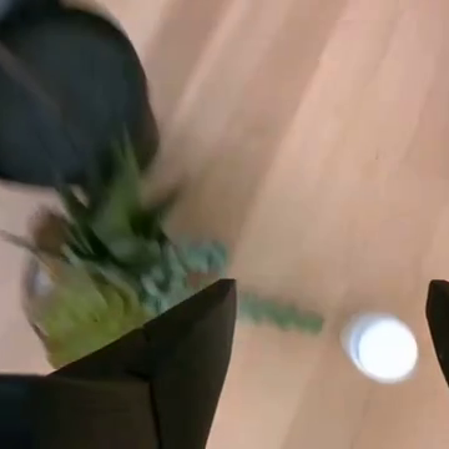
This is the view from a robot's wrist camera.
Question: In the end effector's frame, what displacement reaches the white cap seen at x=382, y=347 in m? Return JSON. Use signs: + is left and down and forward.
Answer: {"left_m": -0.049, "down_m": 0.096, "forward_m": 0.109}

